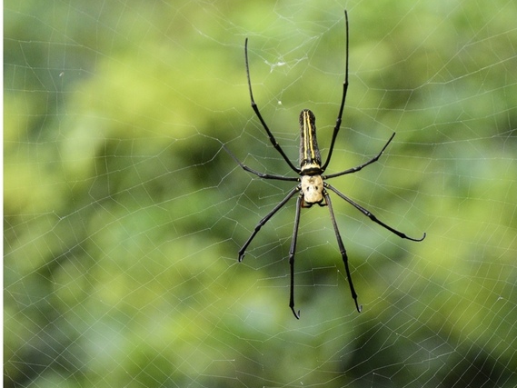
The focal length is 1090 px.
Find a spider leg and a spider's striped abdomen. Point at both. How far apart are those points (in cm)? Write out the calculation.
Spider leg: at (343, 100), depth ≈ 44.5 cm
Spider's striped abdomen: at (309, 145), depth ≈ 44.1 cm
Gap across the image ≈ 2.3 cm
Depth gap = 44.5 − 44.1 = 0.4 cm
Total distance = √(gap across the image² + depth gap²) = √(2.3² + 0.4²) = 2.3 cm
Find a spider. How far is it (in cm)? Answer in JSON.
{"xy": [313, 181], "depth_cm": 45.0}
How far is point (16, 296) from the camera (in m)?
0.482
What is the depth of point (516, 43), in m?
0.474
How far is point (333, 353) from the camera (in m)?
0.468
